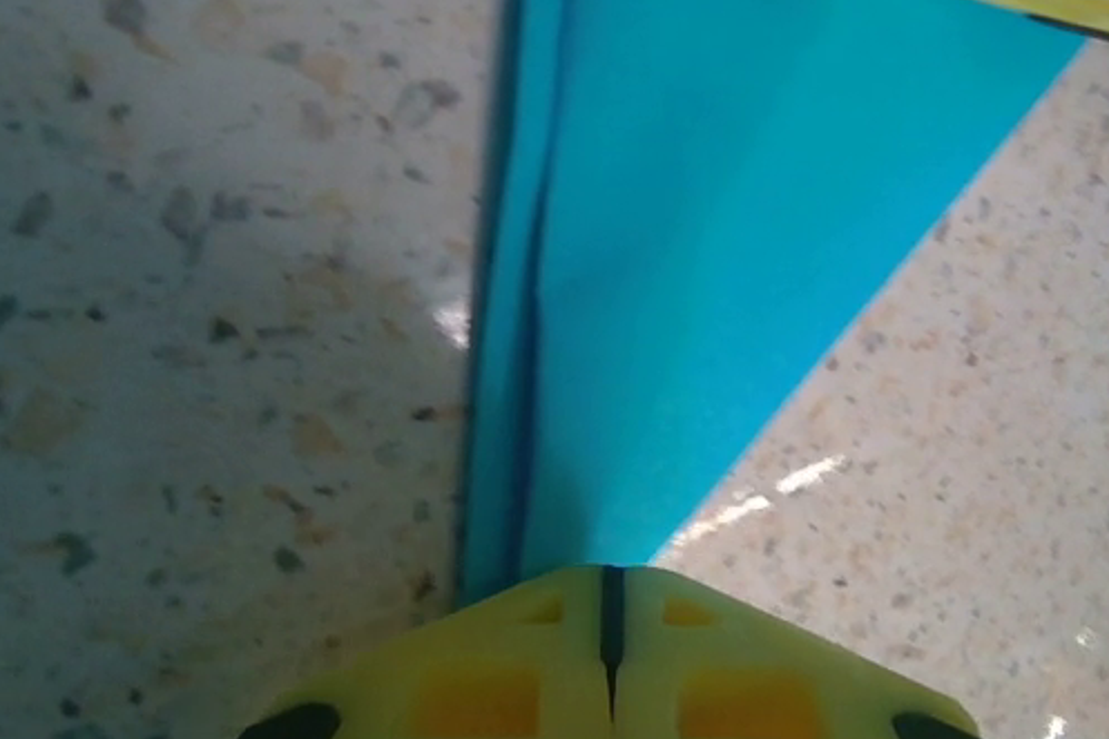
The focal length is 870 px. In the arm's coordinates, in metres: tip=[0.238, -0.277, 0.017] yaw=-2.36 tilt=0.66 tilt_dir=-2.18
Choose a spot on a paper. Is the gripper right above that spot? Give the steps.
Paper: at (737, 206)
Going straight down, the gripper lands at: (575, 577)
Gap right in the image ≈ 0.022 m
Gap up in the image ≈ 0.039 m
Image right, in the arm's axes = (cos(yaw), sin(yaw)) = (cos(-2.36), sin(-2.36)) = (-0.710, -0.704)
Image up, in the arm's axes = (-sin(yaw), cos(yaw)) = (0.704, -0.710)
Move = gap right × image right + gap up × image up = 0.022 × (-0.710, -0.704) + 0.039 × (0.704, -0.710) = (0.012, -0.043) m
Goal = tip + move = (0.238, -0.277) + (0.012, -0.043) = (0.250, -0.320) m
Distance to move = √(0.012² + (-0.043)²) = 0.045 m
Lined up (within 0.02 m)? 0.045 ≥ 0.02, so no
